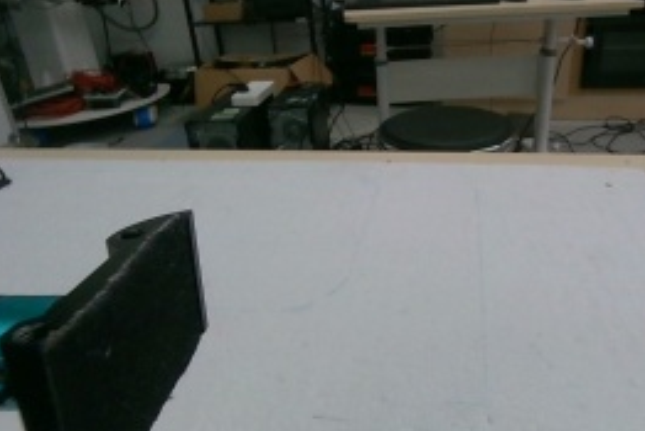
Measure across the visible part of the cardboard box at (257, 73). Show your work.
Actual size: about 64.4 cm
Opposite edges: (195, 84), (321, 63)
Size in the image = sqrt((321 - 195)^2 + (84 - 63)^2) = 128 px
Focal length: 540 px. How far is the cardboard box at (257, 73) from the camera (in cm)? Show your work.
Distance from the camera = focal length * actual size / size in the image = 540 * 64.4 / 128 = 271.7 cm
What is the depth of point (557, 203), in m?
0.363
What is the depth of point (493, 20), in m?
1.427
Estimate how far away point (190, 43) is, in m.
3.227
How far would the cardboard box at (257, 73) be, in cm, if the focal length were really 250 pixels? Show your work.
Distance from the camera = focal length * actual size / size in the image = 250 * 64.4 / 128 = 125.8 cm
